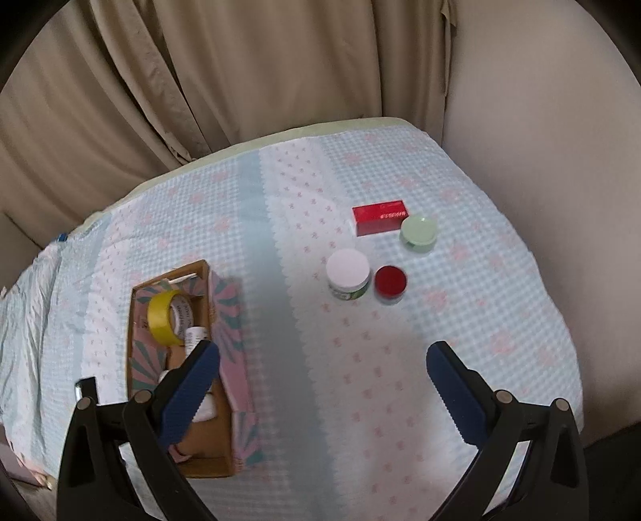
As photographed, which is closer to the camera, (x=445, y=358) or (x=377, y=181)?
(x=445, y=358)

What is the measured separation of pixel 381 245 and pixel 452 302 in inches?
6.61

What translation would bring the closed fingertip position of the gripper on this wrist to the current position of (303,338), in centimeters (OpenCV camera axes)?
(-2.8, 6.6, 25.0)

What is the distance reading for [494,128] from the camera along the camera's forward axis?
484 mm

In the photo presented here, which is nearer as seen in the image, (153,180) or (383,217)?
(383,217)

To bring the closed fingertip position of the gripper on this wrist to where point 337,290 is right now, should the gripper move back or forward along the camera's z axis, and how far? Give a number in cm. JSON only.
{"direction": "forward", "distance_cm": 24.9}

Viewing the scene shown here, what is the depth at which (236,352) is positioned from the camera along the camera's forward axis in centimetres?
35.6

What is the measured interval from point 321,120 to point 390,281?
628mm

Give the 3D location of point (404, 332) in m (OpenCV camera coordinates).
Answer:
(0.131, 0.093, 0.362)

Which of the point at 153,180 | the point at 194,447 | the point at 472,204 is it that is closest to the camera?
the point at 194,447

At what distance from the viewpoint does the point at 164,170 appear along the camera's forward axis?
0.742 m

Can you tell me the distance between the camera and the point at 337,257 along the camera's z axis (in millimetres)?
383

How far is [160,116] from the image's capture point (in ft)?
1.821

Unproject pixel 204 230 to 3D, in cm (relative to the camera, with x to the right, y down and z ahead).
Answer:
(-26.5, -9.8, 51.4)

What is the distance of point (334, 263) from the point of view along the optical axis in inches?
14.90

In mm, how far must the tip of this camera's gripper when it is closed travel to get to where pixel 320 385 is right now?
247

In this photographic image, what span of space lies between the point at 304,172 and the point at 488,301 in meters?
0.491

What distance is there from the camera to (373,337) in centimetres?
36.6

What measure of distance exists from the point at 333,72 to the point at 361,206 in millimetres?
510

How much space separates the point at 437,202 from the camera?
47.4 centimetres

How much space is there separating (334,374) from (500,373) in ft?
0.887

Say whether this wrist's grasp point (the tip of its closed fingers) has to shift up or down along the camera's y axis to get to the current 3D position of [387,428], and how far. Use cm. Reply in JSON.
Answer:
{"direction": "down", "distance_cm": 18.4}

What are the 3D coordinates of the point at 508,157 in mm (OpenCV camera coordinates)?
(528, -326, 485)

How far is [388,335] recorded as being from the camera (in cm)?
36.4

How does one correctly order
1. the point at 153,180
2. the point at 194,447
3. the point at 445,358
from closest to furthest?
the point at 445,358
the point at 194,447
the point at 153,180

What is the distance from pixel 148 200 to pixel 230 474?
0.764 metres

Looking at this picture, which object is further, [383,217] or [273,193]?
[273,193]
